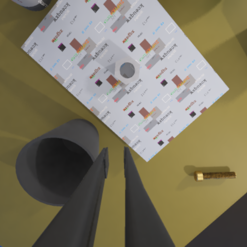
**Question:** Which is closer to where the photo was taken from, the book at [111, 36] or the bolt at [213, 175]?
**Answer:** the book

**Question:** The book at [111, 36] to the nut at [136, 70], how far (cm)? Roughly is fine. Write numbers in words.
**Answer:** six centimetres

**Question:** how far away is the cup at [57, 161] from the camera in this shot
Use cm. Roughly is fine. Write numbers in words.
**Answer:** twenty-eight centimetres

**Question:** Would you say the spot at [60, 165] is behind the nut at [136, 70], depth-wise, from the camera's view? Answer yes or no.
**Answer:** yes

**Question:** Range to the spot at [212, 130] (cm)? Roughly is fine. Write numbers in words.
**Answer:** thirty-one centimetres

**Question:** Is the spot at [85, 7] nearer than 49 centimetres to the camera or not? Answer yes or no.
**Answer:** yes

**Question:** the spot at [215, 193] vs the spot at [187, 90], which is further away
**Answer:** the spot at [215, 193]

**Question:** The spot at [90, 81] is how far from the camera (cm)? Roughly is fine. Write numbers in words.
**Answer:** twenty-seven centimetres

